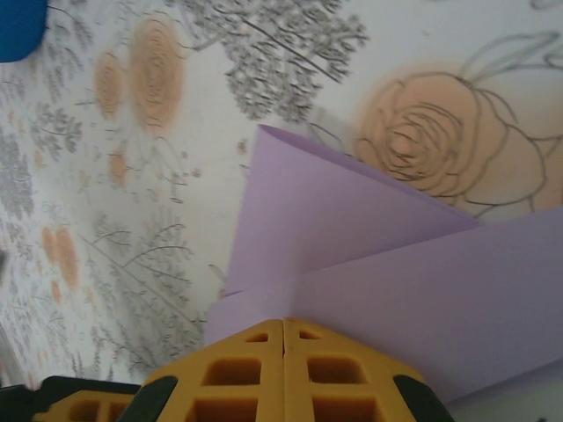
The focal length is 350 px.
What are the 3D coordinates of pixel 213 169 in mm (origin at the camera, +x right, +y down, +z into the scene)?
(-23, -14, 115)

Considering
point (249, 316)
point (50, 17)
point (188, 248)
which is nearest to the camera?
point (249, 316)

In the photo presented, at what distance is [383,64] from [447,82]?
14 millimetres

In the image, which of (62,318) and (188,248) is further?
(62,318)

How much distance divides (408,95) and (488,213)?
27 millimetres

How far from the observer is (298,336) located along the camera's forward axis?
0.263 ft

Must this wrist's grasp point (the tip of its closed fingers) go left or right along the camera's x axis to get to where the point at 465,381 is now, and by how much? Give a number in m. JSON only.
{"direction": "right", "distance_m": 0.035}

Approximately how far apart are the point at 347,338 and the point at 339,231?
2.5 centimetres

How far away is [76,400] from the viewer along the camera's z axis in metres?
0.13

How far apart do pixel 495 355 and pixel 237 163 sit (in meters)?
0.08

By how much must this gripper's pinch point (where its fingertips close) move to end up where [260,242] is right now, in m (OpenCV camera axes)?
(-0.007, -0.025, 0.005)

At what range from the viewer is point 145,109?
5.49 inches

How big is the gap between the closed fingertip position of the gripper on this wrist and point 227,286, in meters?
0.03

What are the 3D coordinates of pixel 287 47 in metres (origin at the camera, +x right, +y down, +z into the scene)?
(0.001, -0.041, 0.087)

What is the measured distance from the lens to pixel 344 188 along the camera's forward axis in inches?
3.09

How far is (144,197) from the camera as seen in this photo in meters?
0.15

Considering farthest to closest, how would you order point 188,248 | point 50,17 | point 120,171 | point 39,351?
point 39,351 → point 50,17 → point 120,171 → point 188,248

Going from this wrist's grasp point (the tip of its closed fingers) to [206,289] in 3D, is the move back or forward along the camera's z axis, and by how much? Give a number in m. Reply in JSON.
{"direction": "forward", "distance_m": 0.035}

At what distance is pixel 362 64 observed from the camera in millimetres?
74

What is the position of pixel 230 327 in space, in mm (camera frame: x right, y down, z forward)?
(-16, 37, 109)

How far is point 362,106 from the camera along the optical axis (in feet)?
0.25

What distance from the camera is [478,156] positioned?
0.204ft

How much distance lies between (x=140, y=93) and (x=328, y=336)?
119 millimetres

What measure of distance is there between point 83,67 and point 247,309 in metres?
0.15

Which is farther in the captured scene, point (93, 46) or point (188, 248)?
point (93, 46)

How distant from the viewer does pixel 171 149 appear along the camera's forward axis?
0.428 ft
